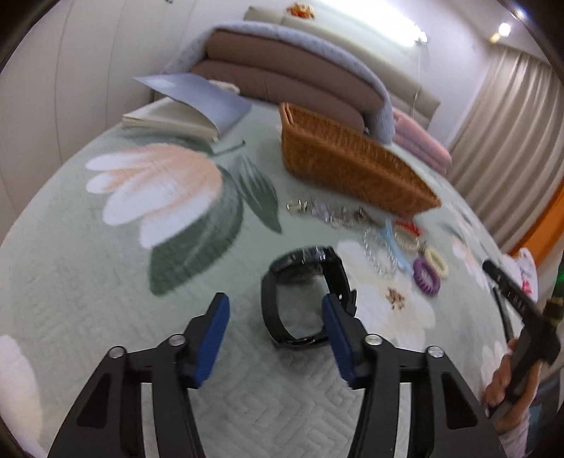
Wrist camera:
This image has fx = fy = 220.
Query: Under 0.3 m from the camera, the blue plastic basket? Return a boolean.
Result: Can't see any blue plastic basket.
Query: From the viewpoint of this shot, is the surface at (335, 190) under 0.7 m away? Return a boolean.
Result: True
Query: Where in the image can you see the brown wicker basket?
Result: (345, 162)
